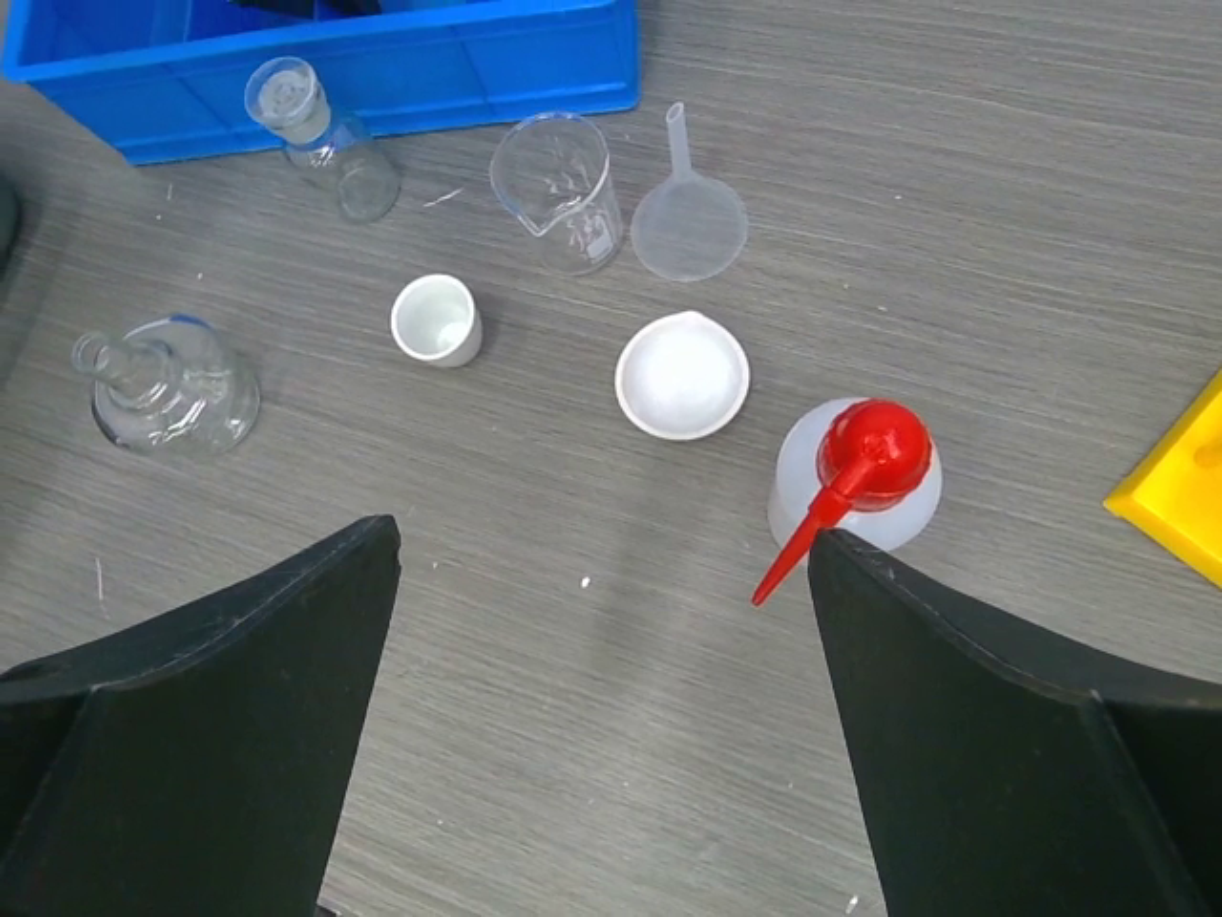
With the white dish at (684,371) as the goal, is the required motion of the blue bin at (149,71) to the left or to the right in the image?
right

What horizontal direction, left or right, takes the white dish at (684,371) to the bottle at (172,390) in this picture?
left

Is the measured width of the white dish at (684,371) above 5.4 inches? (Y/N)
N

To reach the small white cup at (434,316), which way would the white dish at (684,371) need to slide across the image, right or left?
left

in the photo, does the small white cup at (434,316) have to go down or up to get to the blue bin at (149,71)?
up

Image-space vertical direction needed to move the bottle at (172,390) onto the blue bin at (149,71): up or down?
up

